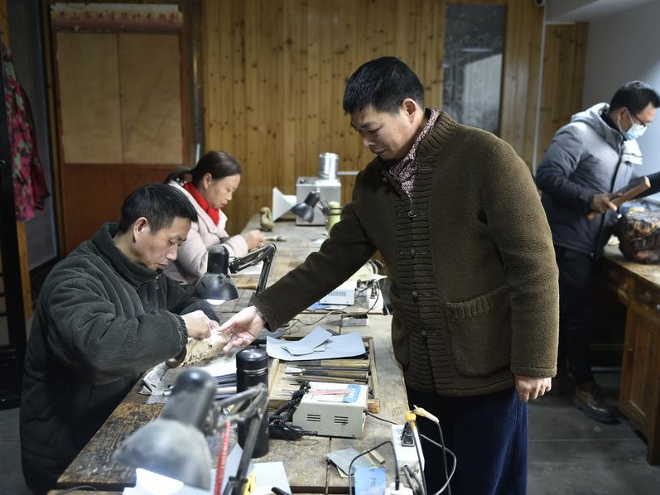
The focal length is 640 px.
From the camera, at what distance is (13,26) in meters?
5.35

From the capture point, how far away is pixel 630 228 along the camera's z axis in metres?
3.32

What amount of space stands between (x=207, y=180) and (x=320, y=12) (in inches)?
121

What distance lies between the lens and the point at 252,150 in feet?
20.2

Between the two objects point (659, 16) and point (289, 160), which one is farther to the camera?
point (289, 160)

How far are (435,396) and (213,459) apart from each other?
708 mm

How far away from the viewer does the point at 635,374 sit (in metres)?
3.24

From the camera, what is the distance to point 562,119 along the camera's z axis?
238 inches

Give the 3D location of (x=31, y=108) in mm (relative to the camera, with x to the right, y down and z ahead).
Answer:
(-2458, -1147, 5305)

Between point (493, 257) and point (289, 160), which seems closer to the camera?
point (493, 257)

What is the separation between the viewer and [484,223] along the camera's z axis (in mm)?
1662

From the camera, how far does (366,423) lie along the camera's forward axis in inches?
63.8

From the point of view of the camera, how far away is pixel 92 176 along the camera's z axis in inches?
238

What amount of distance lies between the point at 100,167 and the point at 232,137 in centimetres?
126

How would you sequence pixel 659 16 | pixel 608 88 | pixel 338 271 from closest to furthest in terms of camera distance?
pixel 338 271
pixel 659 16
pixel 608 88

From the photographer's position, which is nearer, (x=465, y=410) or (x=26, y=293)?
(x=465, y=410)

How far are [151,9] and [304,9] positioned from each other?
137cm

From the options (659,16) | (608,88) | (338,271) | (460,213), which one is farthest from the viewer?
(608,88)

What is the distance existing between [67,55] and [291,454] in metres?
5.38

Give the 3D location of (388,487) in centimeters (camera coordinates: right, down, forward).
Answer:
(12, 50, 131)

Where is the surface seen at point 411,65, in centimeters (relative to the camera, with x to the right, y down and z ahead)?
(74, -166, 584)

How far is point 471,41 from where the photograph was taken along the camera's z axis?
235 inches

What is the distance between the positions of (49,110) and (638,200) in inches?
200
